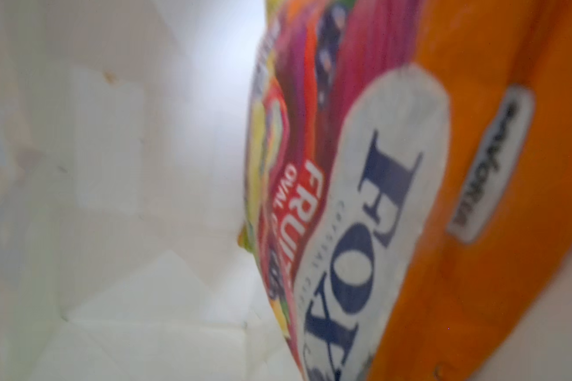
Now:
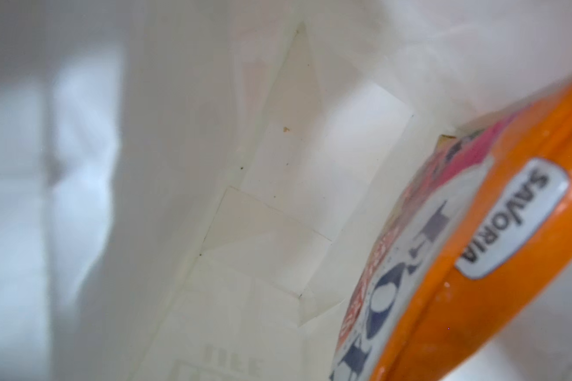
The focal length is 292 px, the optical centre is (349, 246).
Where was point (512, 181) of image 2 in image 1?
moved
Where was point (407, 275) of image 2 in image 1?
moved
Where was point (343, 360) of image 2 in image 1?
moved
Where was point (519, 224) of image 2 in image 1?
moved
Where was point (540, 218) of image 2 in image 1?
moved
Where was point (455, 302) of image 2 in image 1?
moved
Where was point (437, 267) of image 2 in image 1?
moved
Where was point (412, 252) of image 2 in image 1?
moved
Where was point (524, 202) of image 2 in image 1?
moved
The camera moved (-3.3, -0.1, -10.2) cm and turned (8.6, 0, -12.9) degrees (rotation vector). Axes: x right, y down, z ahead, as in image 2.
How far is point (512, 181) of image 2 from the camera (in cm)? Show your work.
Match in image 1: it moved, so can't triangulate
Depth ≈ 5.8 cm
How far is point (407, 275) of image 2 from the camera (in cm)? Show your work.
Match in image 1: it moved, so can't triangulate
Depth ≈ 7.0 cm
